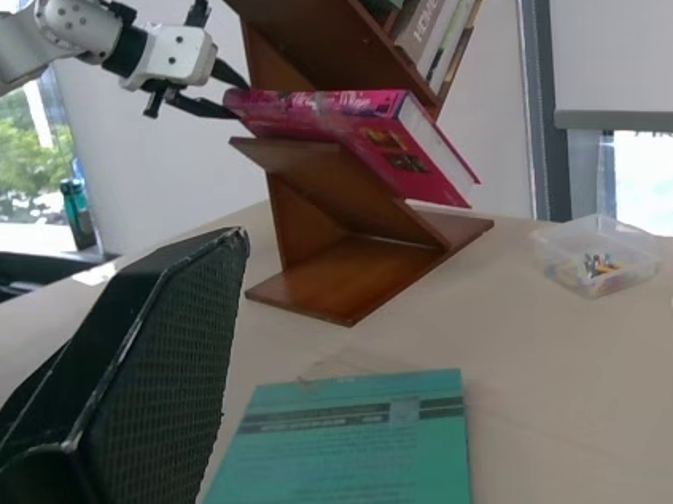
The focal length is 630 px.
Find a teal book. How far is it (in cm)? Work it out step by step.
Position in the image: (347, 469)
Edges: (220, 465), (468, 465)
Apparent size = 468 - 220 = 248 px
True size ~ 16.2 cm
Depth = focal length * true size / apparent size = 630 * 16.2 / 248 = 41.2 cm
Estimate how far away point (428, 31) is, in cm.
65.9
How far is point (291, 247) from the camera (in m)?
0.746
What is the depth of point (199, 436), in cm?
8.0
